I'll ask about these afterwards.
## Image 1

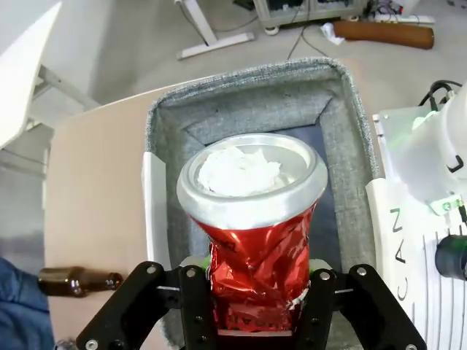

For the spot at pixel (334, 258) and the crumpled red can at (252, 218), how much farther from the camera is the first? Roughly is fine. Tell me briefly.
My estimate is 20 centimetres.
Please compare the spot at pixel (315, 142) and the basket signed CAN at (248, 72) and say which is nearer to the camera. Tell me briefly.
The basket signed CAN at (248, 72) is closest.
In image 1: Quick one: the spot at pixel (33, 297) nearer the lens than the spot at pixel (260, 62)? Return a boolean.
true
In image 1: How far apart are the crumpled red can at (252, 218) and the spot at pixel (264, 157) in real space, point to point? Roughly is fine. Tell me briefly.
Somewhere around 3 centimetres.
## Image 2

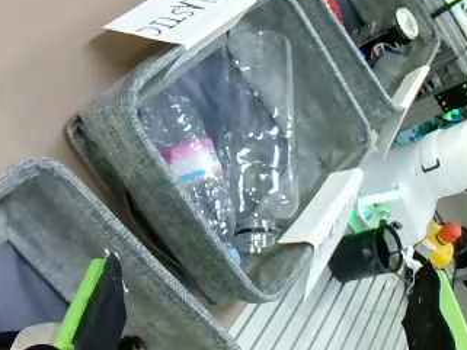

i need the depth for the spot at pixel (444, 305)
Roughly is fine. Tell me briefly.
I'd say 12 centimetres.
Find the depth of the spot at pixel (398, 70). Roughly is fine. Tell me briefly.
Somewhere near 82 centimetres.
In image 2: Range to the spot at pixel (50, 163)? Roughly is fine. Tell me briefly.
The depth is 34 centimetres.
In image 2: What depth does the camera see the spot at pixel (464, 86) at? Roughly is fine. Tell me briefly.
Close to 186 centimetres.
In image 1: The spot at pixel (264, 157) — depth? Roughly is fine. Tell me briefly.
I'd say 11 centimetres.
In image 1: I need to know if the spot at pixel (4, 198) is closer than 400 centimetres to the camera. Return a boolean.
true
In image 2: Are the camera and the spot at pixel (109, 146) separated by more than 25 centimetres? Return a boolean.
true
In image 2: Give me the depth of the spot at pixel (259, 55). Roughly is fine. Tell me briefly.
Somewhere near 60 centimetres.
